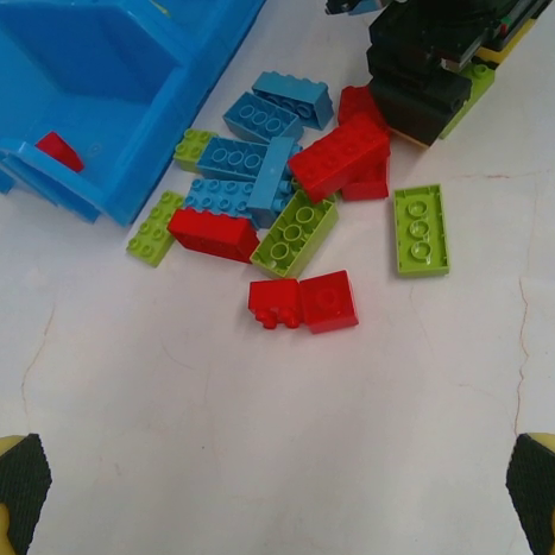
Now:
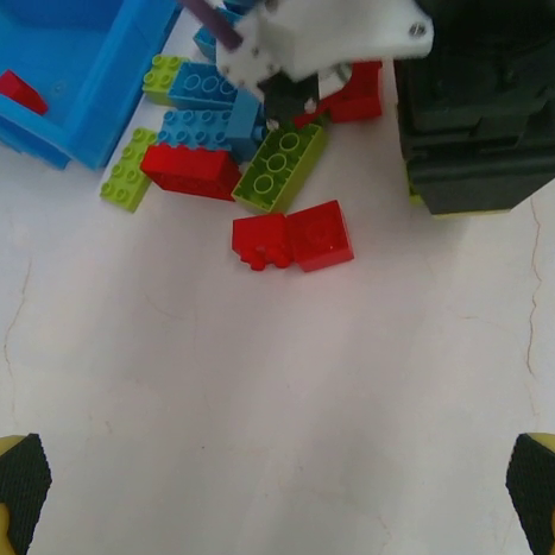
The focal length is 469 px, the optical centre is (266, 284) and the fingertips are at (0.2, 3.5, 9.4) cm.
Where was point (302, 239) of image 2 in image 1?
[312, 303]
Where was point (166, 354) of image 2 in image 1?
[179, 403]
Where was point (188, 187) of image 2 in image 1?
[210, 248]
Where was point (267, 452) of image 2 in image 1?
[269, 502]
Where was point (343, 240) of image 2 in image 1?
[349, 307]
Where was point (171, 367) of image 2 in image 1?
[182, 415]
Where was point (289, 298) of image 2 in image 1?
[297, 357]
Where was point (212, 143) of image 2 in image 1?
[234, 210]
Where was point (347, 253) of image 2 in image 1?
[353, 319]
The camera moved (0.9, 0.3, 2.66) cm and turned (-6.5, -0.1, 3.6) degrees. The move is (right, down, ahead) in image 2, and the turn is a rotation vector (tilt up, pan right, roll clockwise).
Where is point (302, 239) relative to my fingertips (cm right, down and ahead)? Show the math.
Same point in image 1: (312, 303)
Lens distortion: small, but the shift is too small to rely on once the turn is undone
Estimated depth: about 27.1 cm
Right of the camera = (x - centre x) * depth / focal length = (302 - 266) * 27.1 / 469 = 2.1 cm
Down from the camera = (y - centre y) * depth / focal length = (239 - 284) * 27.1 / 469 = -2.6 cm
Offset = (right, down, depth) - fingertips = (2.1, -2.6, 27.1) - (0.2, 3.5, 9.4) = (1.9, -6.1, 17.7) cm
Between the fingers? no
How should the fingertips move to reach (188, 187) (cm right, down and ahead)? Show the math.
Same point in image 1: (210, 248)
Lens distortion: small
Corrected for the turn = (210, 248) rotated by (6.5, 0.1, -3.6) degrees = (206, 197)
Parallax in x = 206 - 188 = 18 px
Pixels from centre = 206 - 266 = -60 px
Depth = (focal length * move right - pixels from centre * move ahead) / parallax = (469 * 0.9 - (-60) * 2.66) / 18 = (422.1 - (-159.6)) / 18 = 581.7 / 18 = 32.3 cm
Right of the camera = (x - centre x) * depth / focal length = (188 - 266) * 32.3 / 469 = -5.4 cm
Down from the camera = (y - centre y) * depth / focal length = (187 - 284) * 32.3 / 469 = -6.7 cm
Offset = (right, down, depth) - fingertips = (-5.4, -6.7, 32.3) - (0.2, 3.5, 9.4) = (-5.6, -10.2, 22.9) cm
Between the fingers? no
